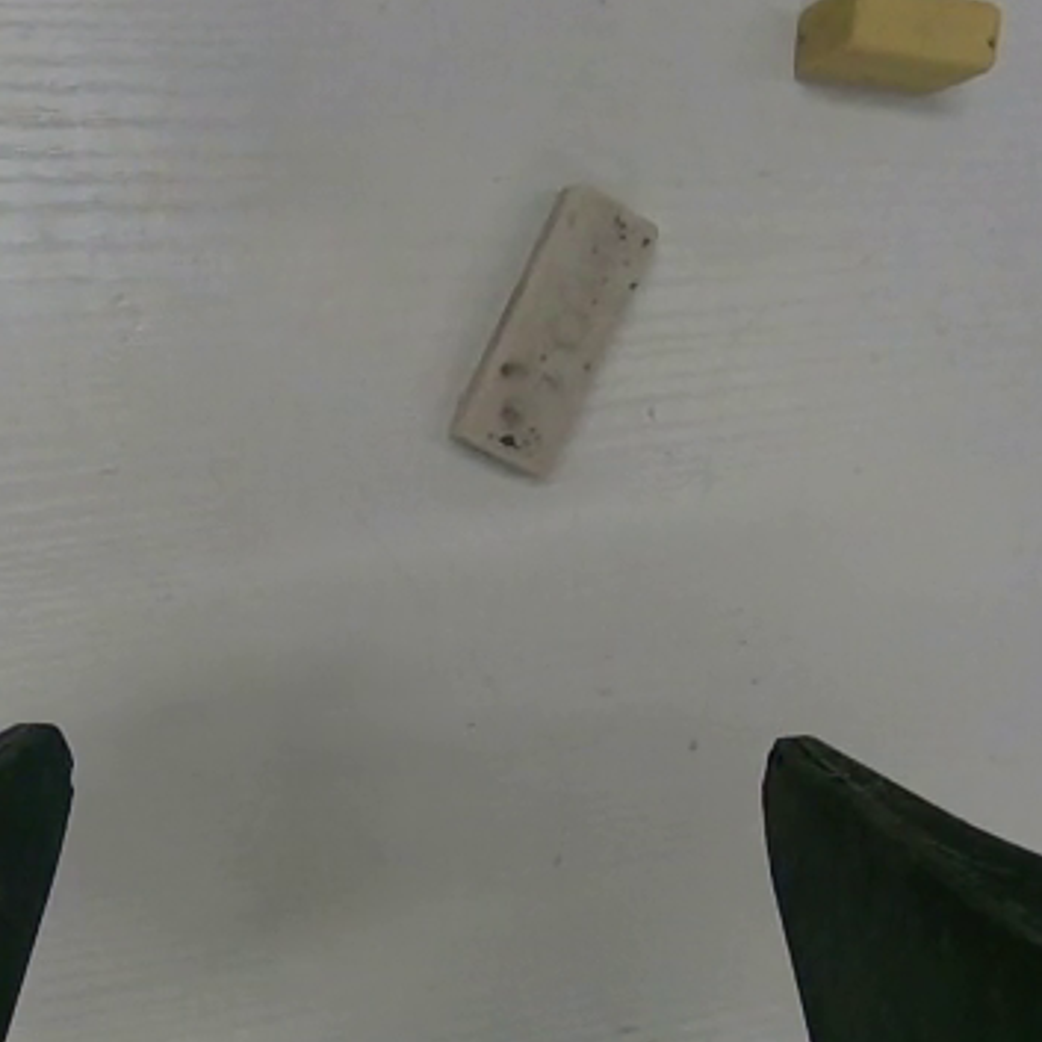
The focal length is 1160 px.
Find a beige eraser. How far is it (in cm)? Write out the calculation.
Position in the image: (898, 36)
Edge pixels: (797, 27), (997, 49)
Size in pixels = √((997 - 797)² + (49 - 27)²) = 201 px
Actual size ≈ 3.8 cm
Distance from the camera = focal length · actual size / size in pixels = 1160 · 3.8 / 201 = 21.9 cm
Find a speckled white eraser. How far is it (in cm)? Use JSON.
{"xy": [553, 329], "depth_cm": 22.1}
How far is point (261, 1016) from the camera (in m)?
0.243
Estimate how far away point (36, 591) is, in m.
0.216
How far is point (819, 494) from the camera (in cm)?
25.3
